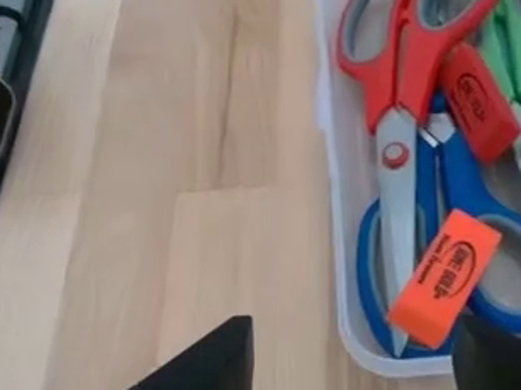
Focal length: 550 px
Jaw opening for one of the orange erasers? Tell me briefly.
=> Somewhere near 2 cm.
what depth is the orange erasers at
Tell me briefly.
=> It's about 19 cm away.
how big is the orange erasers lengthwise
Tell me briefly.
=> Maybe 5 cm.
